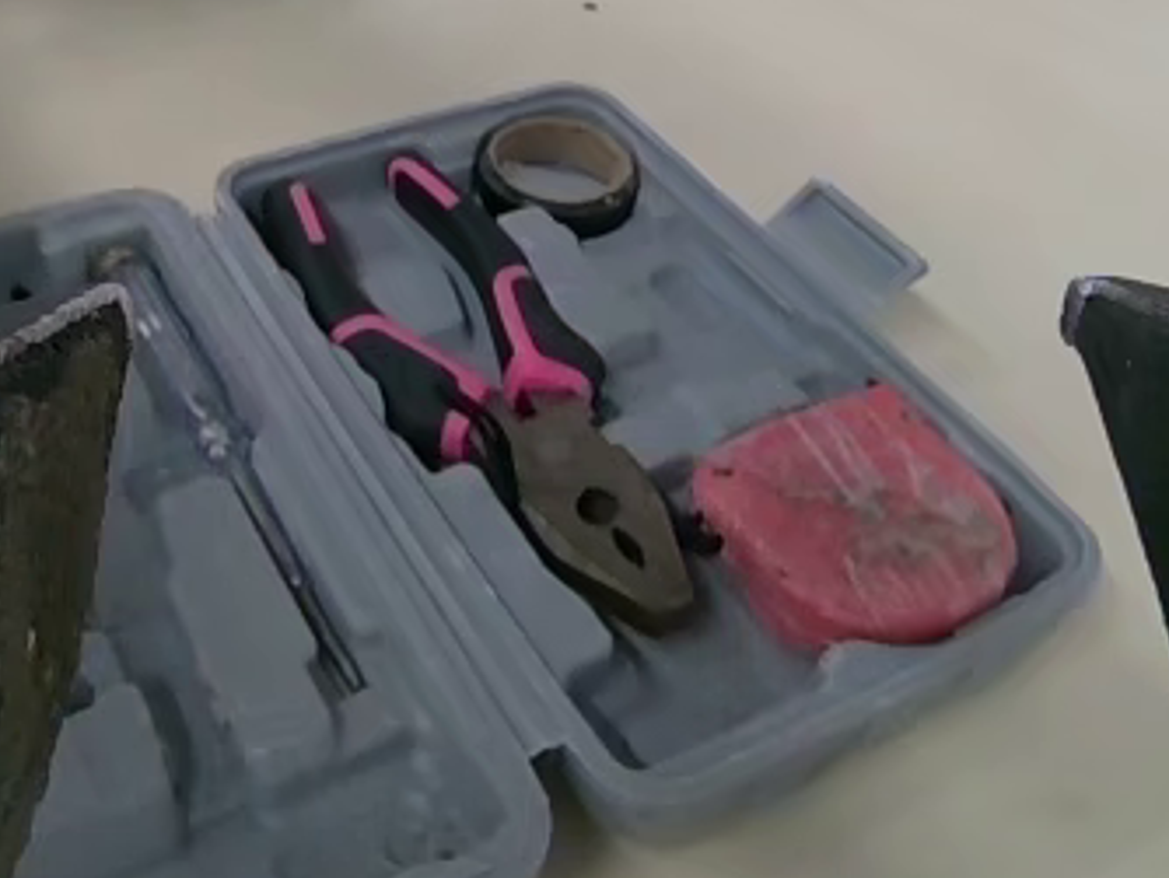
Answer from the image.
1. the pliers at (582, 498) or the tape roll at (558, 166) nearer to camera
pliers
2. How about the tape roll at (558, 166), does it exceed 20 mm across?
Yes
